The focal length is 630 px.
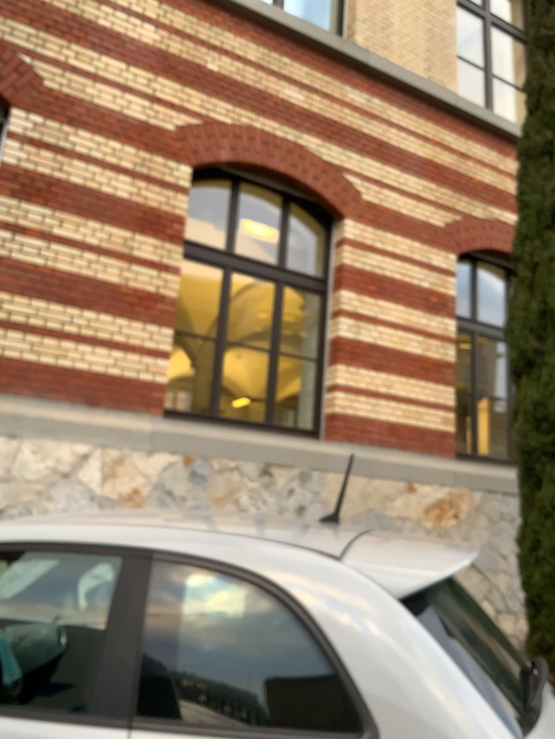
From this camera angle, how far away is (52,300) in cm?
493

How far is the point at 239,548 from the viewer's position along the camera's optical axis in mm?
1568

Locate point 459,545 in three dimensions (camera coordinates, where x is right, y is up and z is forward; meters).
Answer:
(0.48, -0.49, 1.65)

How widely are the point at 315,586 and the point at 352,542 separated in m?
0.19

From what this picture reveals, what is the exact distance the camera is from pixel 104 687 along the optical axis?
4.69 ft

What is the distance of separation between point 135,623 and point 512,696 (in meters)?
0.92

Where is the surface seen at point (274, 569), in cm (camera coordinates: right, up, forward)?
(0, -50, 150)

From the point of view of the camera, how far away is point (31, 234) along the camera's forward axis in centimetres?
498

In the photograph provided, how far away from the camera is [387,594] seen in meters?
1.45

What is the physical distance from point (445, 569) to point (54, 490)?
3664 mm

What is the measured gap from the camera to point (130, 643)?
1.46 metres

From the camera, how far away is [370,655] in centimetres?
135

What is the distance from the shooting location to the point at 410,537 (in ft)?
5.50

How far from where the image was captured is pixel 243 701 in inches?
85.4

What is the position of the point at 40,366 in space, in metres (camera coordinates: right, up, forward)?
(-1.79, -0.04, 4.76)

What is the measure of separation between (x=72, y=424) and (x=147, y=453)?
62cm

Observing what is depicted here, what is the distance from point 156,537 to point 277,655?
32.1 inches
